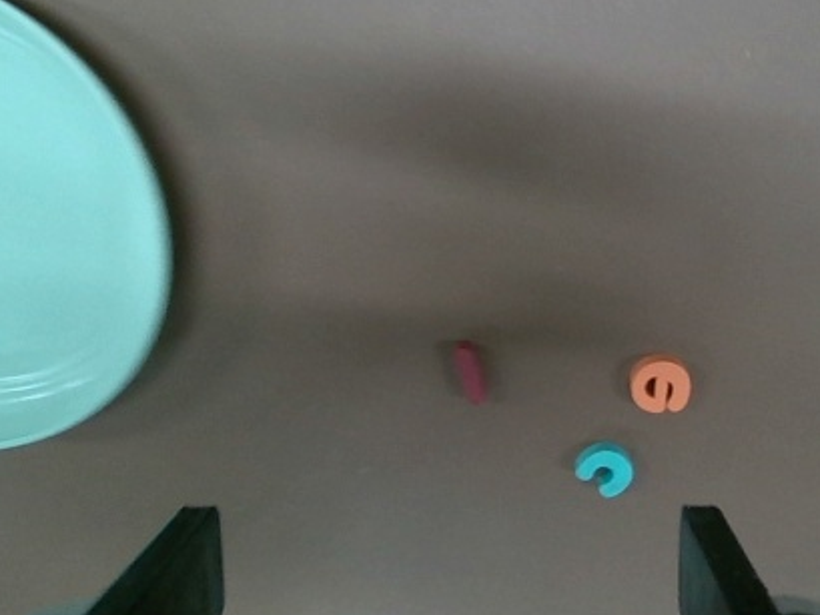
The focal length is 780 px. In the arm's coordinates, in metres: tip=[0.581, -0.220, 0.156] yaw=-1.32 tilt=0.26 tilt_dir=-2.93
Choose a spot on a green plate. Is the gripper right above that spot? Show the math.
Green plate: at (11, 225)
Where the gripper would land: (479, 242)
Offset right in the picture: about -0.190 m
Offset up in the picture: about 0.013 m
Picture right, in the arm's axes = (cos(yaw), sin(yaw)) = (cos(-1.32), sin(-1.32)) = (0.248, -0.969)
Picture up, in the arm's axes = (-sin(yaw), cos(yaw)) = (0.969, 0.248)
Move = offset right * picture right + offset up * picture up = -0.190 * (0.248, -0.969) + 0.013 * (0.969, 0.248) = (-0.035, 0.187) m
Target = tip + move = (0.581, -0.220) + (-0.035, 0.187) = (0.546, -0.033) m
Distance to move = sqrt((-0.035)^2 + 0.187^2) = 0.190 m
Lined up (within 0.02 m)? 0.190 >= 0.02, so no
